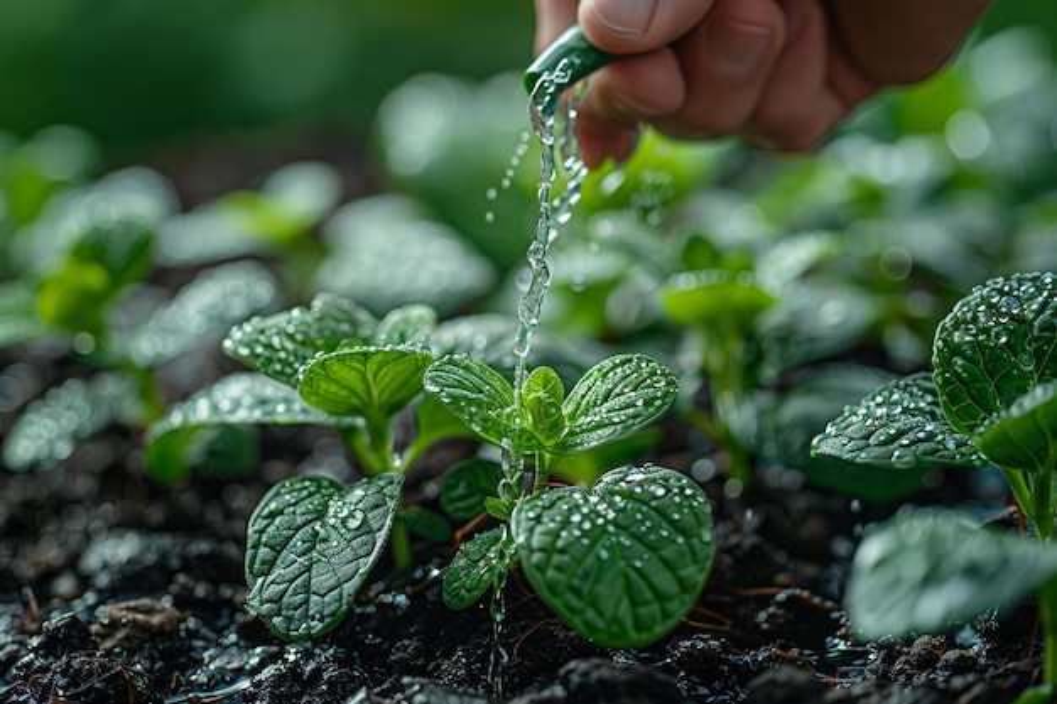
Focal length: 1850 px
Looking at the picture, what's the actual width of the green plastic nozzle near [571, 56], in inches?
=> 0.4 inches.
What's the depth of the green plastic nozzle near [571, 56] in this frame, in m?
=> 0.399 metres.
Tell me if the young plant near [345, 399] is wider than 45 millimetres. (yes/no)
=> Yes.
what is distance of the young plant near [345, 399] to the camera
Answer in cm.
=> 38.2 centimetres.
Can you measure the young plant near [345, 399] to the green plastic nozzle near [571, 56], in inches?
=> 3.5 inches.
